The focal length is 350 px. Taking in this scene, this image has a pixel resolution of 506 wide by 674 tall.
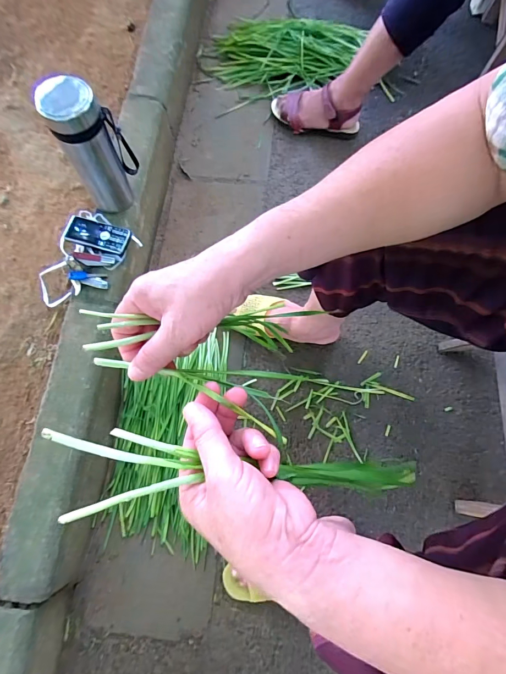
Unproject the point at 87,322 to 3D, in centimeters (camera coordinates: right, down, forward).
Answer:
(-32.1, -2.8, 67.7)

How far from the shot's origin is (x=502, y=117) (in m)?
0.231

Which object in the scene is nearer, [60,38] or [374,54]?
[374,54]

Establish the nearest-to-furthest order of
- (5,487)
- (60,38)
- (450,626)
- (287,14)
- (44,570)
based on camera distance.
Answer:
(450,626) < (44,570) < (5,487) < (60,38) < (287,14)

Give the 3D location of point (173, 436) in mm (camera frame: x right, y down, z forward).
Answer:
(-159, 198, 698)

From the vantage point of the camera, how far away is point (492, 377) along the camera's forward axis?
2.429 ft

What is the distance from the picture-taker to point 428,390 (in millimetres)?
744

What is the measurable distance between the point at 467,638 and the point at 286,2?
1532 mm

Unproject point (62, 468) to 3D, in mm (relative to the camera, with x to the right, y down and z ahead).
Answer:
(-326, 226, 599)

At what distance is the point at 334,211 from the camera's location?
10.20 inches

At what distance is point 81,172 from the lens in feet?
2.060

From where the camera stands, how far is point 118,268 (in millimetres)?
707

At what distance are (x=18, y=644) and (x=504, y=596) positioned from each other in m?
0.673

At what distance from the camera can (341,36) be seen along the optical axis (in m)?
0.963

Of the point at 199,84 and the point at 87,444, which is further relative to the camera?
the point at 199,84

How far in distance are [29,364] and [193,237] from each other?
46.3cm

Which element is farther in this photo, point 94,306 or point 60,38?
point 60,38

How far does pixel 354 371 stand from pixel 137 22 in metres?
1.145

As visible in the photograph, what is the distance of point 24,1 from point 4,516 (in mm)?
1444

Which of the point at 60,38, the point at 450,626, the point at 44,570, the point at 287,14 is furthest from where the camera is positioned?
the point at 287,14

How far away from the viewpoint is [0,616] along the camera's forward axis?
53.7 cm

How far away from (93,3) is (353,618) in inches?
60.36

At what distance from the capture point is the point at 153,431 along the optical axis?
70.0cm
